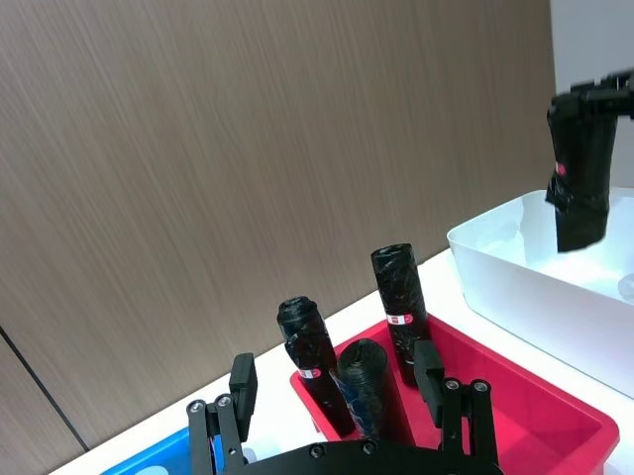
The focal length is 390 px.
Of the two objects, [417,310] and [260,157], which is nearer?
[417,310]

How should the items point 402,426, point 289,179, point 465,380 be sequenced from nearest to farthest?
point 402,426 < point 465,380 < point 289,179

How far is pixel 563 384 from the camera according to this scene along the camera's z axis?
40.2 centimetres

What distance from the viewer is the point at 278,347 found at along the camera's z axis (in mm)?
609

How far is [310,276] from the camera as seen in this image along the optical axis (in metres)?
0.622

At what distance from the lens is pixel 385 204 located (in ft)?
2.174

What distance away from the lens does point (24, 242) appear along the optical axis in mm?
445

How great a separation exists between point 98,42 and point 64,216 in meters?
0.206

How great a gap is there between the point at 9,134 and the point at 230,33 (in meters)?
0.282

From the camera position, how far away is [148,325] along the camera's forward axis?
1.714 ft

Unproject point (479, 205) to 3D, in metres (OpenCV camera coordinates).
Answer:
(0.316, -0.052, 0.764)

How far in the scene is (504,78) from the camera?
2.410 ft

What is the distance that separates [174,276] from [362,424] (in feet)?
1.140

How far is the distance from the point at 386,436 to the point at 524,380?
0.473 ft

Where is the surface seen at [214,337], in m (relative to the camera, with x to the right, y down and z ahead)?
(-0.152, 0.154, 0.567)

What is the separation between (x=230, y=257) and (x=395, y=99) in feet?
1.197

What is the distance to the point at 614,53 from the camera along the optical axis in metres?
0.693

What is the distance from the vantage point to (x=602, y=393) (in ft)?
1.245

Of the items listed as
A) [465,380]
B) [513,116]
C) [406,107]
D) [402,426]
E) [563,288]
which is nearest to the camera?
[402,426]

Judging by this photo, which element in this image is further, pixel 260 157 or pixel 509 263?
pixel 260 157

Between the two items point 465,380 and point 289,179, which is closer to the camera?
point 465,380

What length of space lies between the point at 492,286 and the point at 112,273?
0.473 meters

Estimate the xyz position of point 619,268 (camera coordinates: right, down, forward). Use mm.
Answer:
(404, 49, 519)
